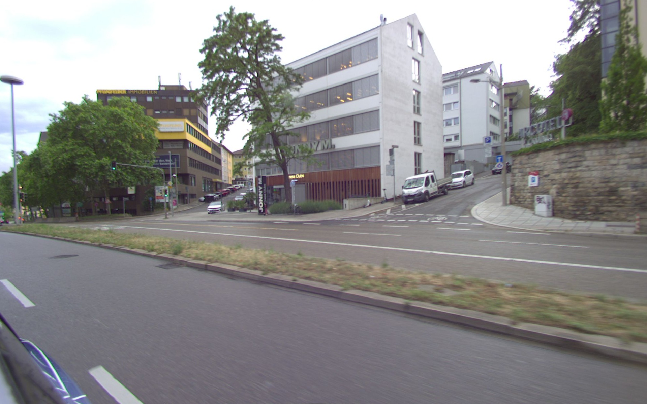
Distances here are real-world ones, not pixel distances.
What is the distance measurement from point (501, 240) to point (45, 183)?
7194 cm

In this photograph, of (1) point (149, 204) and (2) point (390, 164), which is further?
(1) point (149, 204)

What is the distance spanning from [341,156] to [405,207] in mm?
11378

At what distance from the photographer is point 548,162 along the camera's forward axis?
698 inches

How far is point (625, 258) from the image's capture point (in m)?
7.67

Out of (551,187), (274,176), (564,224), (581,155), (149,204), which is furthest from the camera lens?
(149,204)

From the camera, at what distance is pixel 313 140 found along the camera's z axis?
37416 millimetres

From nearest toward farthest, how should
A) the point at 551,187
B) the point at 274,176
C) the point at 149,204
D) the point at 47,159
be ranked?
the point at 551,187
the point at 274,176
the point at 47,159
the point at 149,204

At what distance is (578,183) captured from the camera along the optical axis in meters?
16.0

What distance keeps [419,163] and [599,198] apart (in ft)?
74.0

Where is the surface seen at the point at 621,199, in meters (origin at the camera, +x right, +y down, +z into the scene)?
(13.51, -0.05, 14.97)

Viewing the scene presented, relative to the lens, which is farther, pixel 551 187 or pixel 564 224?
pixel 551 187

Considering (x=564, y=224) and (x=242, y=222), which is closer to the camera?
(x=564, y=224)

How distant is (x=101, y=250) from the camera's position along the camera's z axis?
11541 millimetres

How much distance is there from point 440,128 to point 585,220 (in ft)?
90.3

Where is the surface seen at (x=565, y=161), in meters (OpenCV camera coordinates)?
(12.23, -1.87, 16.61)

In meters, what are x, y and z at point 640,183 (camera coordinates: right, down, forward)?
(13.95, -0.74, 14.55)

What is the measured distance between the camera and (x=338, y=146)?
115 ft

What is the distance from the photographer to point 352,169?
3378cm

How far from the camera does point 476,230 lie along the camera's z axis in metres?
14.6

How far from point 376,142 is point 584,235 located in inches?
824

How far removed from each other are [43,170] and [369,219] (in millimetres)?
50340

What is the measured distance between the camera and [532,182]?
62.1ft
